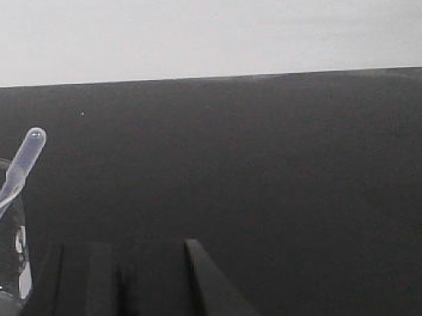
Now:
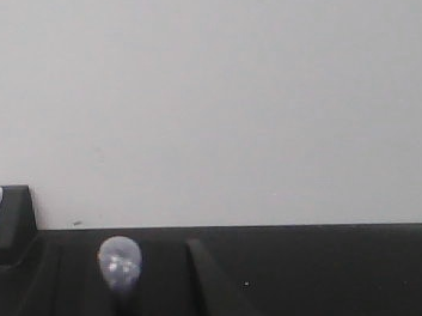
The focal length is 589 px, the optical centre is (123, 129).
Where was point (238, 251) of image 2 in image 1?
[78, 98]
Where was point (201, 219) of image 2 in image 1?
[47, 78]
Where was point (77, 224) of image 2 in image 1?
out of view
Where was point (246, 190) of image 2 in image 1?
[87, 50]
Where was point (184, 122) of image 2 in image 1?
out of view
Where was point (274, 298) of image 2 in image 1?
[104, 121]
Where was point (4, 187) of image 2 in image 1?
out of view
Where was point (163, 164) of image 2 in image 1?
[12, 25]
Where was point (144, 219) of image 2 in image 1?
out of view
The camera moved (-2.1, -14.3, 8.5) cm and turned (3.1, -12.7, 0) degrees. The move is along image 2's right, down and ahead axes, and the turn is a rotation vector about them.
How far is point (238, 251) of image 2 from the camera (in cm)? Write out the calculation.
Same point in image 1: (78, 98)
Lens distortion: small
With the camera's turn undone = (78, 98) rotated by (-3.1, 12.7, 0) degrees = (209, 130)
Parallax in y = 130 - 251 = -121 px
Pixels from centre = 130 - 129 = 1 px
Depth = (focal length · move down - pixels from centre · move ahead) / parallax = (589 · (-14.3) - 1 · 8.5) / (-121) = (-8422.7 - 8.5) / (-121) = -8431.2 / (-121) = 69.7 cm
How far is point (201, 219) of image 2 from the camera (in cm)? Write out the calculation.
Same point in image 1: (47, 78)
Lens distortion: small
With the camera's turn undone = (47, 78) rotated by (-3.1, 12.7, 0) degrees = (178, 110)
Parallax in y = 110 - 219 = -109 px
Pixels from centre = 110 - 129 = -19 px
Depth = (focal length · move down - pixels from centre · move ahead) / parallax = (589 · (-14.3) - (-19) · 8.5) / (-109) = (-8422.7 - (-161.5)) / (-109) = -8261.2 / (-109) = 75.8 cm
